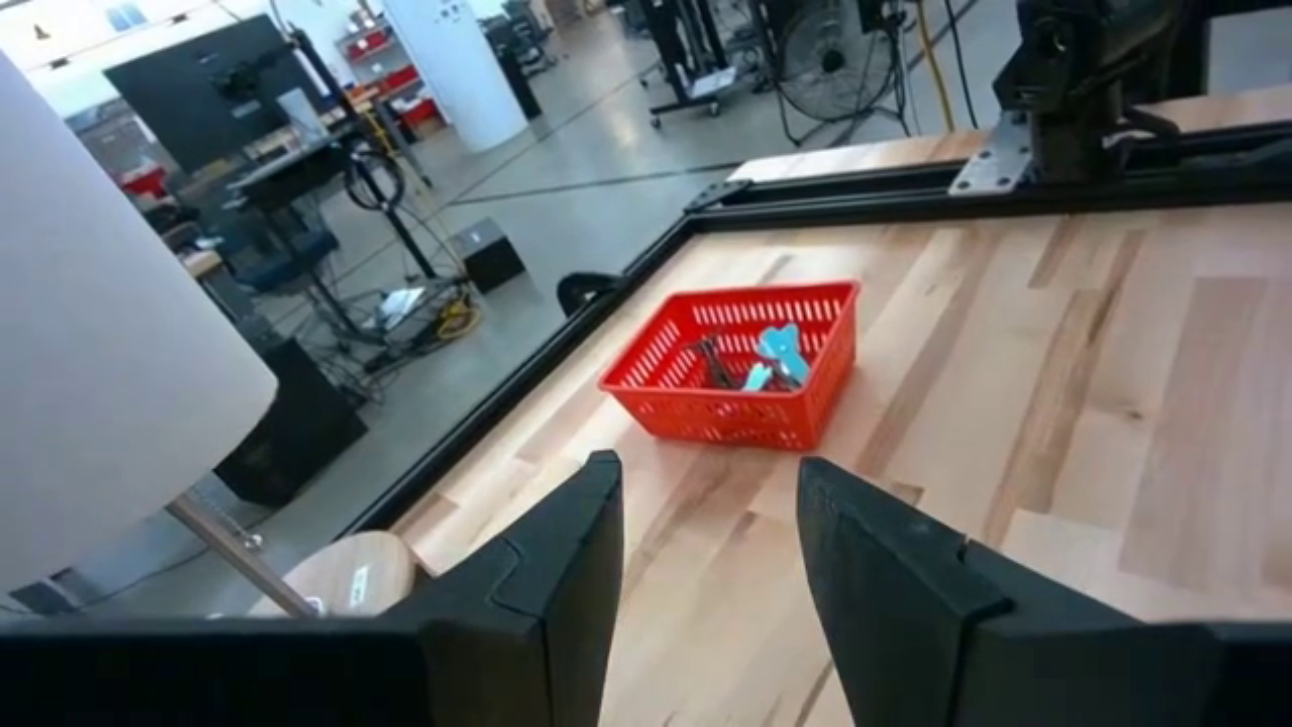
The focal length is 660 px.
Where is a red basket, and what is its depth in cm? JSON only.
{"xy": [774, 305], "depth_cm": 45.4}
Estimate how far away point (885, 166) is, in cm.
62.5
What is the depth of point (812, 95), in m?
3.370
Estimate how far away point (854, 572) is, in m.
0.082
